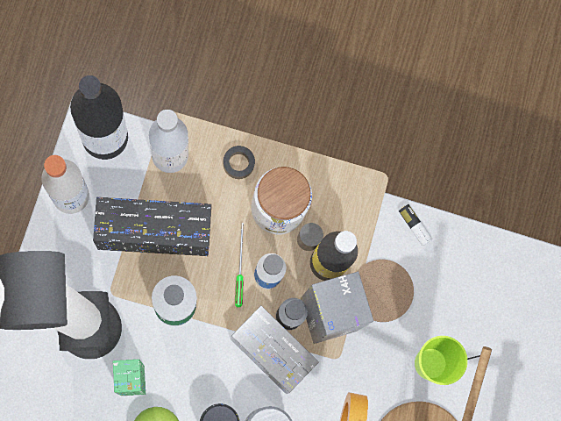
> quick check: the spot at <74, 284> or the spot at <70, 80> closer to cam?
spot at <74, 284>
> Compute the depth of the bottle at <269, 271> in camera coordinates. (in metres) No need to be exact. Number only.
1.8
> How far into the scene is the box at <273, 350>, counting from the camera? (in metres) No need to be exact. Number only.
1.8
